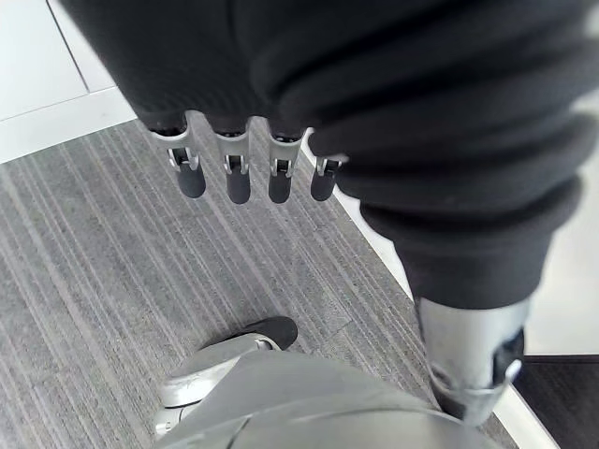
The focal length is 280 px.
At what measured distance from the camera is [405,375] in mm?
583

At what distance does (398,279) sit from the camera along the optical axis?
0.659m

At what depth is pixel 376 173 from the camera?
6.6 cm

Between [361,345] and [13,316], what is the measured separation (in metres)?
0.602

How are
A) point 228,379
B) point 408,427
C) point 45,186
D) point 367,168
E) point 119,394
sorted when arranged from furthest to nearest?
point 45,186
point 119,394
point 228,379
point 408,427
point 367,168

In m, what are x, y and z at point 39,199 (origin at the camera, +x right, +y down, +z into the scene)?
(-0.489, -0.061, 0.510)

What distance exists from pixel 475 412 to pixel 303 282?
1.628ft

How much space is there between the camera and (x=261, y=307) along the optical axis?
551 millimetres

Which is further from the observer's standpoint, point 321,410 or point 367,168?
point 321,410

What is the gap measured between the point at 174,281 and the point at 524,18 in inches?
22.63

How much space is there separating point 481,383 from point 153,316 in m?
0.527

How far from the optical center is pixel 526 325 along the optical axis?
18.84 inches

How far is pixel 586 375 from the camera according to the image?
1.406 ft

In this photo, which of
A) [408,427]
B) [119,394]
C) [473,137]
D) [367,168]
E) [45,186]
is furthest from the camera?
[45,186]

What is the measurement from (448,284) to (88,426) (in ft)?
1.890

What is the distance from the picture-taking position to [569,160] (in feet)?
0.156

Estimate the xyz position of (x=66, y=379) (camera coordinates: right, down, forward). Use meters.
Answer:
(-0.375, 0.226, 0.434)

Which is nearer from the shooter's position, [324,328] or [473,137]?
[473,137]

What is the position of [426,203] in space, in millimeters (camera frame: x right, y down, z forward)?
(26, -7, 63)

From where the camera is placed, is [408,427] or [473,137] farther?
[408,427]

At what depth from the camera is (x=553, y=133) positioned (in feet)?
0.146

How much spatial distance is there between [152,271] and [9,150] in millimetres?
357

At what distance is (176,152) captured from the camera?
0.434ft
